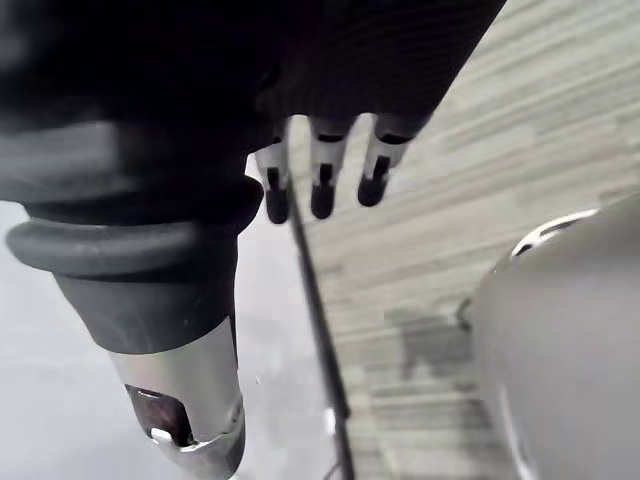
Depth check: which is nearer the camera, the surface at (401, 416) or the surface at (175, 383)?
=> The surface at (175, 383).
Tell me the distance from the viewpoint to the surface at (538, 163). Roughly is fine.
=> 523 mm.
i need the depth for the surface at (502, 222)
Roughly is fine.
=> 535 mm.
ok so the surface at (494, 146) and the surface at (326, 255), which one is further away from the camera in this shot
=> The surface at (326, 255).
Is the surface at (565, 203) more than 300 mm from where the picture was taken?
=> Yes.
